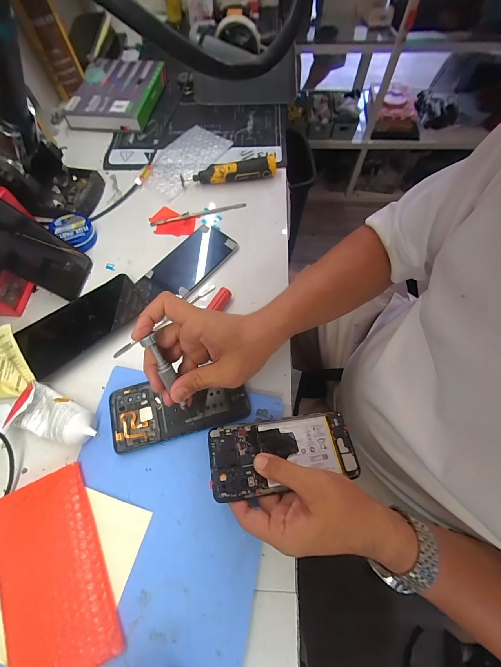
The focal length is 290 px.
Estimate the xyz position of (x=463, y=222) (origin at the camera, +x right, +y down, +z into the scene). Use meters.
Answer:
(0.198, -0.103, 0.271)

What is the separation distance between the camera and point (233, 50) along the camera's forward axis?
57.9cm

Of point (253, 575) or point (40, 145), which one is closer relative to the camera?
point (253, 575)

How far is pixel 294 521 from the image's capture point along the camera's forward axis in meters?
0.249

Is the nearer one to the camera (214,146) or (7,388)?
(7,388)

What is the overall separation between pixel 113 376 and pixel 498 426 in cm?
39.5

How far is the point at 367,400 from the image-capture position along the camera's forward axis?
39.1 centimetres

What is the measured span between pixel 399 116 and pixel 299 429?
154.1 centimetres

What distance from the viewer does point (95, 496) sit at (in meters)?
0.301

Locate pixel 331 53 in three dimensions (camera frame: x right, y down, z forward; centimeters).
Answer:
(35.3, -122.3, 126.7)

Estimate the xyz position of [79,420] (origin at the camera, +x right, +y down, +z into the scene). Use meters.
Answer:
(-0.189, 0.096, 0.311)

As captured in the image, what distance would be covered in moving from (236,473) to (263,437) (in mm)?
46

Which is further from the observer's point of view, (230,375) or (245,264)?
(245,264)

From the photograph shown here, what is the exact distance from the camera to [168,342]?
29.1 cm

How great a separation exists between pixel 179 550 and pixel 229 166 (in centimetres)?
54.1

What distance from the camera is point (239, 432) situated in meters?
0.315

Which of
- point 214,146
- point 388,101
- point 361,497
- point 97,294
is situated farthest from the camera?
point 388,101

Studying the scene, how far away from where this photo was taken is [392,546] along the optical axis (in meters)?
0.243

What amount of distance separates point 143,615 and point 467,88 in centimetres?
210.5

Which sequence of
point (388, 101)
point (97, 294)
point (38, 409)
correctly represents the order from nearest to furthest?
point (38, 409)
point (97, 294)
point (388, 101)

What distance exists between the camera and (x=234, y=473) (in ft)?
0.949

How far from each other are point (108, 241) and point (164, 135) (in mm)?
280

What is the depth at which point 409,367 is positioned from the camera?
0.339 m
